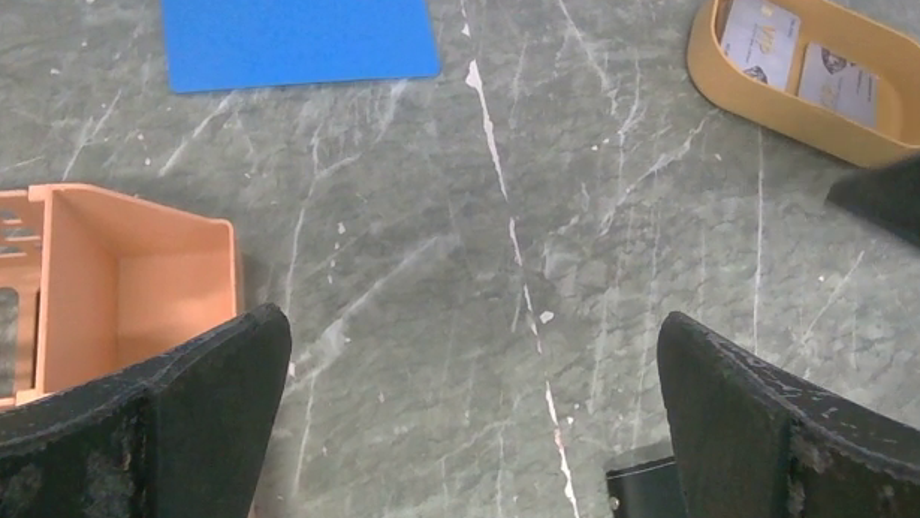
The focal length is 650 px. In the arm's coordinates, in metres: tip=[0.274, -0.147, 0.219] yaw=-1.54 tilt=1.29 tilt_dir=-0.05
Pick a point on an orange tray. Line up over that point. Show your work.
Orange tray: at (141, 259)
Going straight down, the gripper lands at: (379, 427)
Offset right in the image ≈ -0.129 m
Offset up in the image ≈ 0.078 m
Image right, in the arm's axes = (cos(yaw), sin(yaw)) = (cos(-1.54), sin(-1.54)) = (0.031, -1.000)
Image up, in the arm's axes = (-sin(yaw), cos(yaw)) = (1.000, 0.031)
Move = offset right · image right + offset up · image up = -0.129 · (0.031, -1.000) + 0.078 · (1.000, 0.031) = (0.074, 0.131) m
Target = tip + move = (0.274, -0.147) + (0.074, 0.131) = (0.348, -0.016) m
Distance to move = √(0.074² + 0.131²) = 0.150 m
Lined up to begin with (within 0.02 m)? 0.150 ≥ 0.02, so no
